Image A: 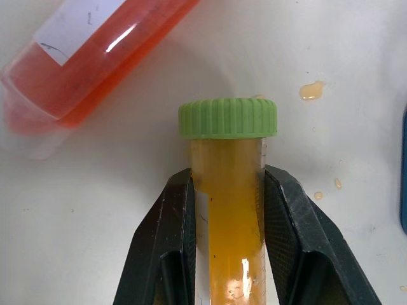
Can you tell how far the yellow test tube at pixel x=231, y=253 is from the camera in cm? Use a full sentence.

The distance between the lens and the yellow test tube at pixel x=231, y=253 is 8.4cm.

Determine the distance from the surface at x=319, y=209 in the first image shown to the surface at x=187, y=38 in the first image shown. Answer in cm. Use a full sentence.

The surface at x=319, y=209 in the first image shown and the surface at x=187, y=38 in the first image shown are 7.5cm apart.

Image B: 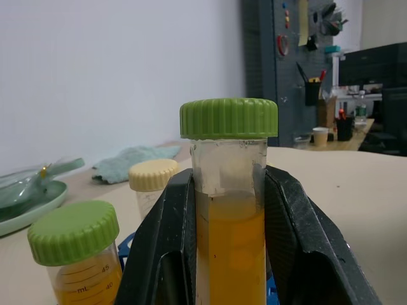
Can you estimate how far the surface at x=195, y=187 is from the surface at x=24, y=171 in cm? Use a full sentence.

The vector from the surface at x=24, y=171 to the surface at x=195, y=187 has a length of 45.1cm.

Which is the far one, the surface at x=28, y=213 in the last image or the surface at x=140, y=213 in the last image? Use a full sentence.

Of the surface at x=28, y=213 in the last image and the surface at x=140, y=213 in the last image, the one with the larger depth is the surface at x=28, y=213 in the last image.

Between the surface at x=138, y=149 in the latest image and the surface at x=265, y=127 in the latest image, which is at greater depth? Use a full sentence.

Between the surface at x=138, y=149 in the latest image and the surface at x=265, y=127 in the latest image, the one lying at greater depth is the surface at x=138, y=149 in the latest image.

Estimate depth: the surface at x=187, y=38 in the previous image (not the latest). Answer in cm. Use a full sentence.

The image puts the surface at x=187, y=38 in the previous image (not the latest) at a depth of 9.5cm.

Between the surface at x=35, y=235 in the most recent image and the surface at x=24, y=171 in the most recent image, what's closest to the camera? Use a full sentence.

Of the surface at x=35, y=235 in the most recent image and the surface at x=24, y=171 in the most recent image, the lower depth value goes to the surface at x=35, y=235 in the most recent image.

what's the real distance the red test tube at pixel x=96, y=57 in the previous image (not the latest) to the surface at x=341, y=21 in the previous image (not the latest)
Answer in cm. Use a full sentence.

Taking depth into account, the red test tube at pixel x=96, y=57 in the previous image (not the latest) and the surface at x=341, y=21 in the previous image (not the latest) are 9.7cm apart.

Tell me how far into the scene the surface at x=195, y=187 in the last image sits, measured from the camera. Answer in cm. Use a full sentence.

Measured from the camera, the surface at x=195, y=187 in the last image is 8.7cm away.

